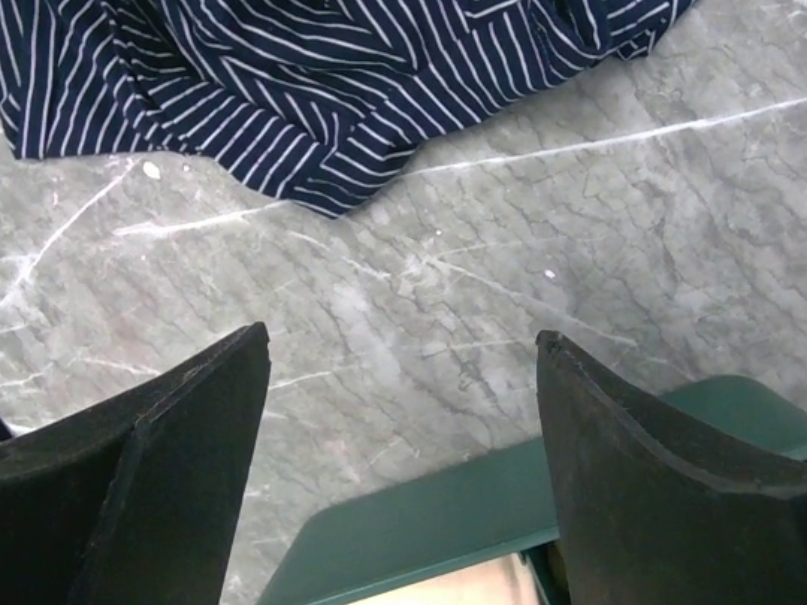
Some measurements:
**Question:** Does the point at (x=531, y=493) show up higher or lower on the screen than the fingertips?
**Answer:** Lower.

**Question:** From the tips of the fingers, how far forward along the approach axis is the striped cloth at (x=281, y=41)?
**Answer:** 5.3 inches.

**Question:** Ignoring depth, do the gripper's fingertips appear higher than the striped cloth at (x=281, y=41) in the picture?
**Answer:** No.

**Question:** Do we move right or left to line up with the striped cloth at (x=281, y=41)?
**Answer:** Left.

